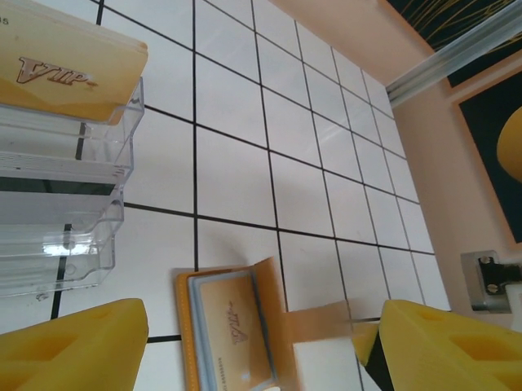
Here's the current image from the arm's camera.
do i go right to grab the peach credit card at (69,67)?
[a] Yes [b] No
b
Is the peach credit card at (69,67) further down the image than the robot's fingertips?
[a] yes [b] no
b
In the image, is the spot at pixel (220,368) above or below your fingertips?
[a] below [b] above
a
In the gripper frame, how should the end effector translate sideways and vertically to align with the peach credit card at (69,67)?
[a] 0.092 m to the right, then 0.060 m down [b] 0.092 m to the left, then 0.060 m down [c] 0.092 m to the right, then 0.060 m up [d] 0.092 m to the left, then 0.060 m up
d
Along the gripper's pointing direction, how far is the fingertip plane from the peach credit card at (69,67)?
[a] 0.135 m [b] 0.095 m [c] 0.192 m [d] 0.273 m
b
